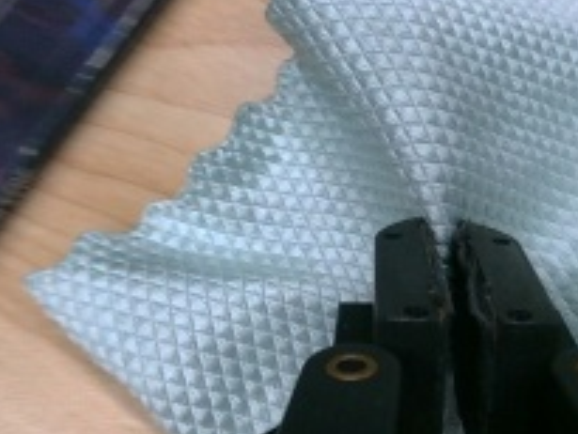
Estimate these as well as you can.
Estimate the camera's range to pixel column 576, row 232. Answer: Close to 100 mm.
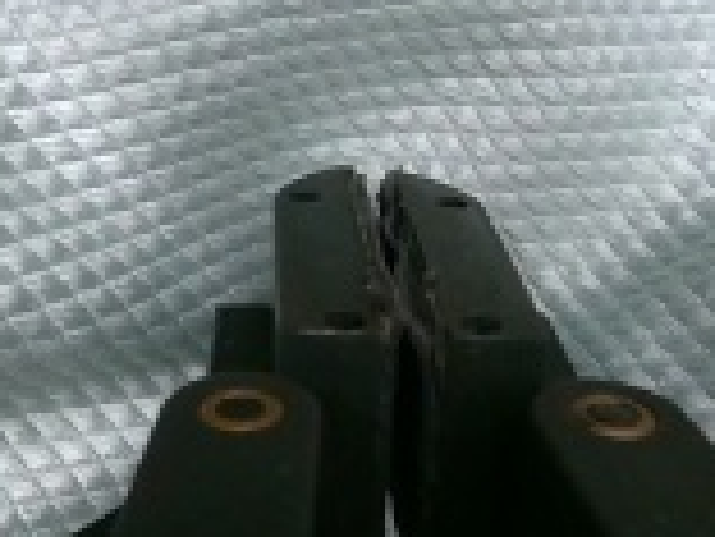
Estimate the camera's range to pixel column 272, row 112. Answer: Close to 101 mm.
